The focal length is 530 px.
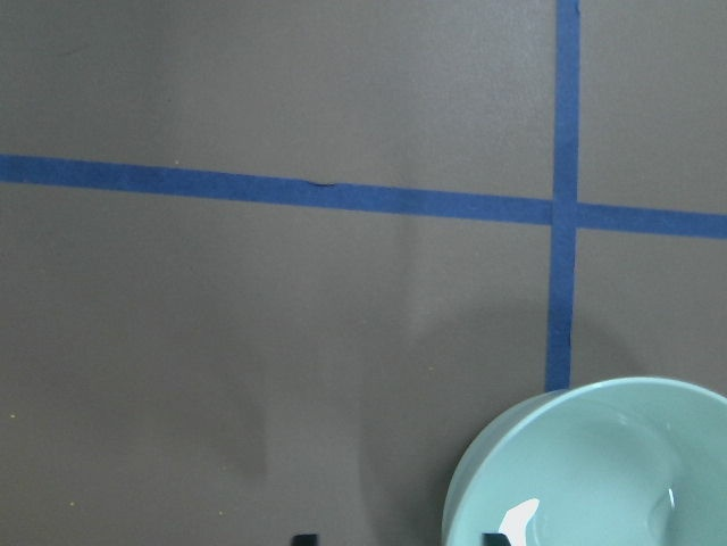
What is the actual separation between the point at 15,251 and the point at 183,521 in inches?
4.47

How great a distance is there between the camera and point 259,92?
0.646ft

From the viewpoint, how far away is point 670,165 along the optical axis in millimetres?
207

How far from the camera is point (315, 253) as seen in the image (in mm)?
195

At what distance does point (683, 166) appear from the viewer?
0.682 ft

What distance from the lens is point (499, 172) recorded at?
202mm

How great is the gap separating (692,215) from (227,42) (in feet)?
0.628

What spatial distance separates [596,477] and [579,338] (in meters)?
0.051

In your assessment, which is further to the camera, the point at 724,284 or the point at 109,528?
the point at 724,284

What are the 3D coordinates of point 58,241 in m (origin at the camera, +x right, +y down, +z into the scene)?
(-0.110, -0.012, 0.189)

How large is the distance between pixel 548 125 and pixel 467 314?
0.080 meters

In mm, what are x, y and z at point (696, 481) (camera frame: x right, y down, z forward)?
(120, 74, 188)

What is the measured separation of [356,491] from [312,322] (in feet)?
0.209

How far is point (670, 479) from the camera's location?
194mm

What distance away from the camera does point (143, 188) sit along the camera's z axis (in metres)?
0.192

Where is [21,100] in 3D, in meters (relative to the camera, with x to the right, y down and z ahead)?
(-0.124, -0.063, 0.191)

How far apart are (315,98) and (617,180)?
121 millimetres

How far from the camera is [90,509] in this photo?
0.608ft

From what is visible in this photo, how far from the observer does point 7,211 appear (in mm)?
188
